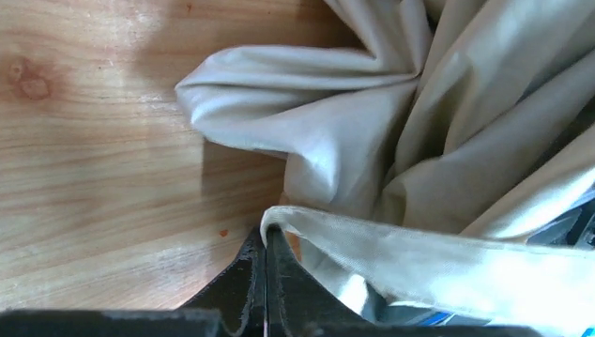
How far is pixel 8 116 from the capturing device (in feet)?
0.285

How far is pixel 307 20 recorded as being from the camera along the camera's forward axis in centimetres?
12.1

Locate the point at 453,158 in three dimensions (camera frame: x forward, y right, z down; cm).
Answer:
(13.4, 5.0, -0.3)

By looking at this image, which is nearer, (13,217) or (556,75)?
(13,217)

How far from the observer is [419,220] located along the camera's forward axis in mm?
143

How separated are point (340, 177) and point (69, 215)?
0.082 meters

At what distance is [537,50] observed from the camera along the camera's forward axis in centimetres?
12.5

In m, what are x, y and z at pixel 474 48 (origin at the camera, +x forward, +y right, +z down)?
(0.122, 0.051, -0.035)

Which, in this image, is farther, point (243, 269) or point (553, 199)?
point (553, 199)

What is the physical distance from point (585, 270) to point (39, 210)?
0.146 metres

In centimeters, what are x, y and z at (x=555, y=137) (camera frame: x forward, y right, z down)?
(13.4, 8.1, -1.0)

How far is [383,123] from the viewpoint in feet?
0.447

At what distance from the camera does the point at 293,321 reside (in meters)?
0.071

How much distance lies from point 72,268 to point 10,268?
0.016m

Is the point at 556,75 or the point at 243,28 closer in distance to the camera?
the point at 243,28

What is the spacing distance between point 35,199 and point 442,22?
0.128 m

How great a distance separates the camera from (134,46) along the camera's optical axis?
96 millimetres

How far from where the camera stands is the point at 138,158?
0.359 ft

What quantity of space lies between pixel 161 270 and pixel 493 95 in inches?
4.72

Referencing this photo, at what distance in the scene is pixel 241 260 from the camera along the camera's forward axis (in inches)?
4.29

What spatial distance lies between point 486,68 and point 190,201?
3.87 inches
